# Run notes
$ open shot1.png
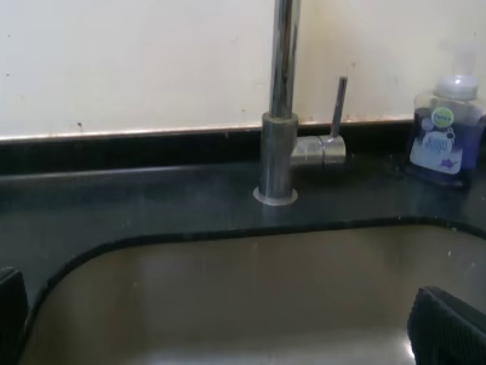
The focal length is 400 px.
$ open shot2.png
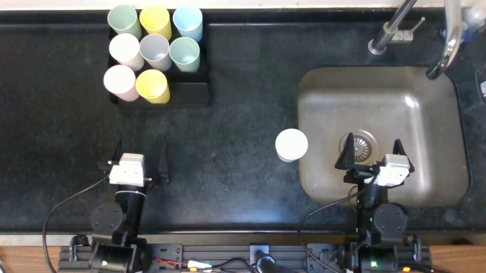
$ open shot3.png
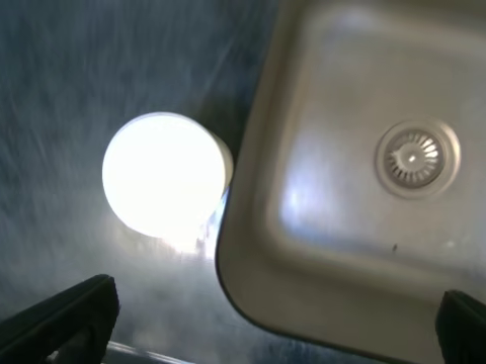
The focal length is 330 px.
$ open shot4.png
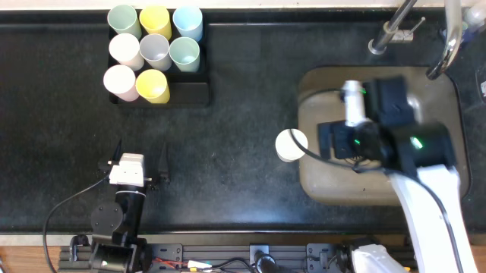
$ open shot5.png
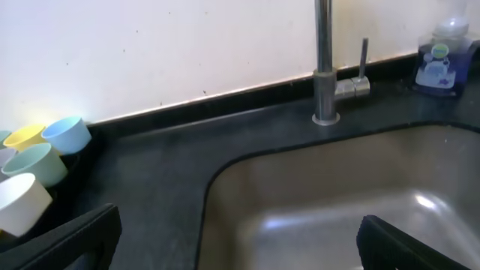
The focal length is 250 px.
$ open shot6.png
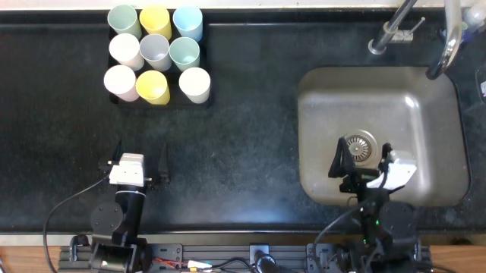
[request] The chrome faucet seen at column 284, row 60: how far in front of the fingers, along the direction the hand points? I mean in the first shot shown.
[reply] Along the tool axis, the chrome faucet seen at column 284, row 60 sits beyond the tool tip by 288 mm.
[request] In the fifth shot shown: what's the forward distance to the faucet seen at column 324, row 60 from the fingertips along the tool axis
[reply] The axial distance from the jaws to the faucet seen at column 324, row 60 is 306 mm.
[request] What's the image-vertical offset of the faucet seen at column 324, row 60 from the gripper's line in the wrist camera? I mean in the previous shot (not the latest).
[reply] On the wrist cam picture, the faucet seen at column 324, row 60 is away from where the fingers aim, vertically, by 5 mm up.
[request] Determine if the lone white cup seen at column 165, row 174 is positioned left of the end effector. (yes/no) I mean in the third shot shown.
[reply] yes
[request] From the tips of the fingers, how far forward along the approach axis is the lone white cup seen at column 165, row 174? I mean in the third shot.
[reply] Ignoring sideways offset, the lone white cup seen at column 165, row 174 is ahead of the fingertips along the gripper's axis by 111 mm.
